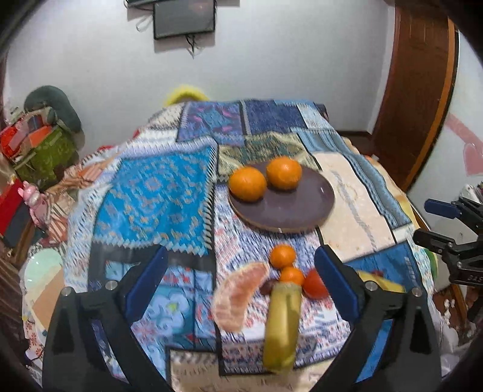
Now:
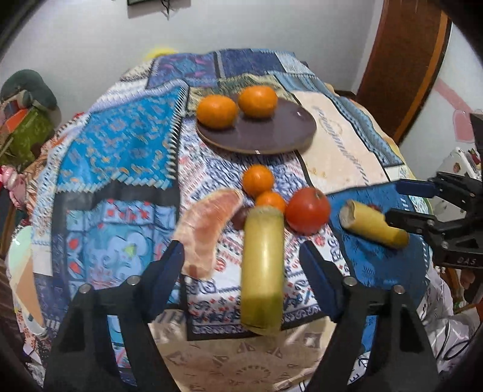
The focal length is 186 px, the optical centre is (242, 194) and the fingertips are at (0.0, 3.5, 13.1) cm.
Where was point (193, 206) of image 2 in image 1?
[229, 276]
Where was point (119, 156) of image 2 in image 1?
[157, 219]
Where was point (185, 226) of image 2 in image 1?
[223, 293]
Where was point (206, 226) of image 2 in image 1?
[239, 294]
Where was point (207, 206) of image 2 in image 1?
[241, 278]
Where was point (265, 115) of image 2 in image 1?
[290, 187]
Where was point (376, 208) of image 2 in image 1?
[379, 274]
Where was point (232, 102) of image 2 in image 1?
[261, 176]
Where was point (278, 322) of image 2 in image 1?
[291, 364]
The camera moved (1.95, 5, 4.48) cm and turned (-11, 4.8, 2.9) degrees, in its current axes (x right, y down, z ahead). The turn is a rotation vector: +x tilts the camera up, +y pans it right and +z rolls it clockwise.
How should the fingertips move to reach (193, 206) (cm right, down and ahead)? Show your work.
Match in image 1: (229, 276)
Lens distortion: too large to triangulate
Depth ≈ 18.4 cm
Right of the camera = (x - centre x) × depth / focal length = (193 - 242) × 18.4 / 186 = -4.8 cm
Down from the camera = (y - centre y) × depth / focal length = (206 - 194) × 18.4 / 186 = 1.2 cm
From the fingertips = (right, down, depth) - fingertips = (-4.8, 1.2, 18.4) - (0.0, 3.5, 13.1) = (-4.8, -2.3, 5.3) cm
If I closed now, would that point be between the fingertips? no
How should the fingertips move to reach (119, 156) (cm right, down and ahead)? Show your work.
Match in image 1: (157, 219)
Lens distortion: too large to triangulate
Depth ≈ 21.8 cm
Right of the camera ≈ -17.3 cm
Down from the camera ≈ -5.3 cm
From the fingertips = (right, down, depth) - fingertips = (-17.3, -5.3, 21.8) - (0.0, 3.5, 13.1) = (-17.3, -8.8, 8.7) cm
If I closed now, would that point be between the fingertips? no
